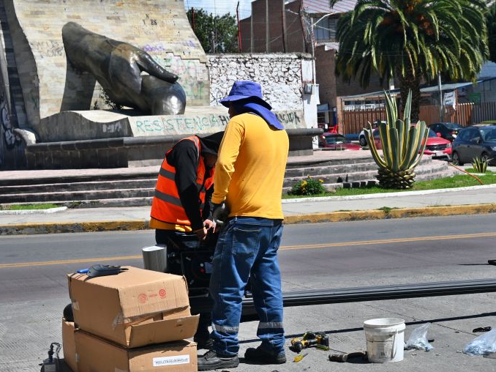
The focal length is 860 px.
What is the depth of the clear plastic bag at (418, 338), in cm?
644.5
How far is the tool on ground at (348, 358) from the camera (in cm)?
618.4
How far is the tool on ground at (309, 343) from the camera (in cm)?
656.6
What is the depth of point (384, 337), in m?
6.047
